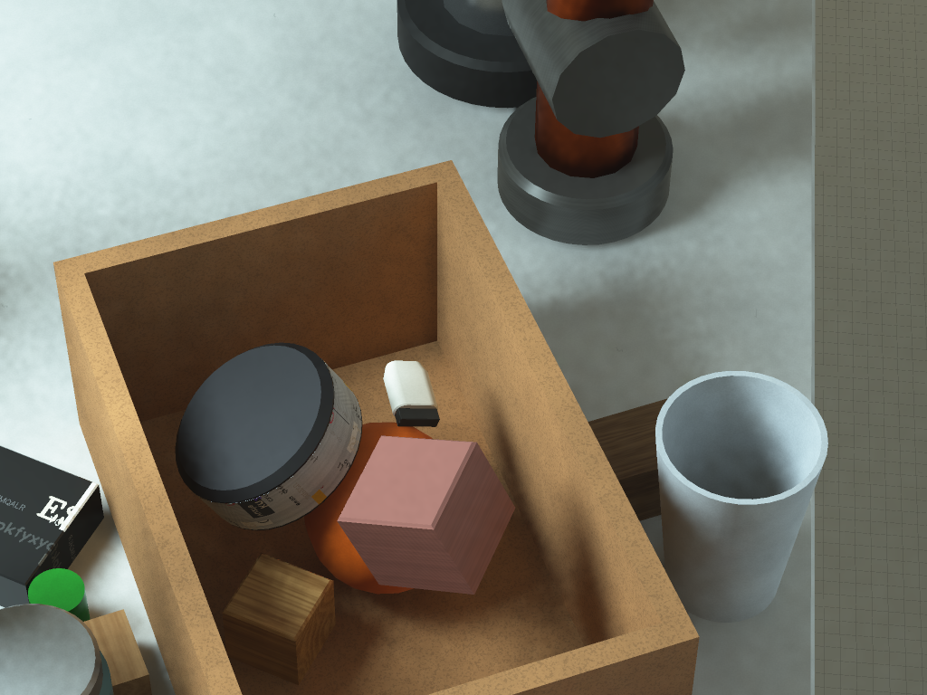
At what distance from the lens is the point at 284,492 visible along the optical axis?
1.178 meters

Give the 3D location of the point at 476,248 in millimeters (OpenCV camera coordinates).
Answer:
(6, -47, 1239)

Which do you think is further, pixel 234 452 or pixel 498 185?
pixel 498 185

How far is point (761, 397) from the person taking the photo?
121.1 centimetres

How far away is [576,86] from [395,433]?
0.218m

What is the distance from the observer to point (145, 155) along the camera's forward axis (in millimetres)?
1448

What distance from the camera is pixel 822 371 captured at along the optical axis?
2.175 metres

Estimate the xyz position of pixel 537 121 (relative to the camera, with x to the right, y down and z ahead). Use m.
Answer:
(0.039, -0.120, 1.391)

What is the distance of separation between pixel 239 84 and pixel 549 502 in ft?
1.255

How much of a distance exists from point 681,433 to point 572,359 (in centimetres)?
14.8

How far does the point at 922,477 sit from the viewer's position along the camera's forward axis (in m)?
2.102

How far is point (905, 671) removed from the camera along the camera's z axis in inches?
77.91

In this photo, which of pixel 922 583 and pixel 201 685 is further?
pixel 922 583

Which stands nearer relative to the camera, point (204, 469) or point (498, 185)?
point (204, 469)

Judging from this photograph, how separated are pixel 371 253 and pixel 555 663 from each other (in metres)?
0.283

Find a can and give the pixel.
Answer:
(269, 436)

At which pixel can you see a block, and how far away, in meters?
(427,514), 1.121 meters

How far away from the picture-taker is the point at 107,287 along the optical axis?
1.239 m

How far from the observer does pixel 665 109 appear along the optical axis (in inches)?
58.06
